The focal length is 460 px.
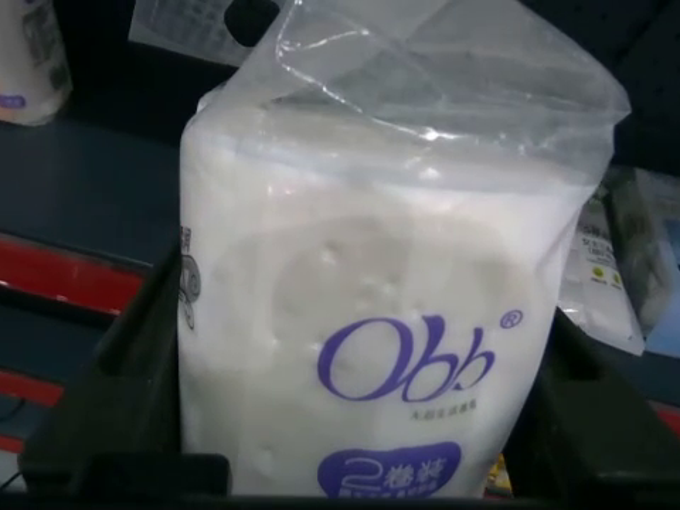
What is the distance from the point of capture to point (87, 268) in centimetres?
33.1

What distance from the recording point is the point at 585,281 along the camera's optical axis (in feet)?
1.285

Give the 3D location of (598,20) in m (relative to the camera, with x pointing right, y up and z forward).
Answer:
(0.230, 0.210, 0.436)

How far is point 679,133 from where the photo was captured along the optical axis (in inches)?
20.06

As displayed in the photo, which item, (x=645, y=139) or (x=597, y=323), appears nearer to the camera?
(x=597, y=323)

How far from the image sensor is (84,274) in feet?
1.091

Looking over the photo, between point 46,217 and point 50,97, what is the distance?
113mm

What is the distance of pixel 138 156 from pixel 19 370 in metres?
0.476

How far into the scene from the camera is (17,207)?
1.109 ft

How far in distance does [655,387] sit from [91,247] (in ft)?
1.469

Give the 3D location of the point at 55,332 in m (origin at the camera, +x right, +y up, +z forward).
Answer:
(-0.448, -0.122, 0.681)

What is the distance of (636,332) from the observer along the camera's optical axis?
38.3 cm

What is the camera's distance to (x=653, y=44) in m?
0.447

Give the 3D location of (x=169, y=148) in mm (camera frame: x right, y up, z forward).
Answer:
(-155, 96, 401)

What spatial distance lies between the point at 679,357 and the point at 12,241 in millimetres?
531

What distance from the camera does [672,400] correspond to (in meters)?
0.378

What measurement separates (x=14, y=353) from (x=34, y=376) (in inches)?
2.01

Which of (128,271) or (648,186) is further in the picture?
(648,186)

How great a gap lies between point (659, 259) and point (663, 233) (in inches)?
1.24

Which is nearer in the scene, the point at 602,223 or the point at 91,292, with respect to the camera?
the point at 91,292

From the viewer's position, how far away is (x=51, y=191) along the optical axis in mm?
352
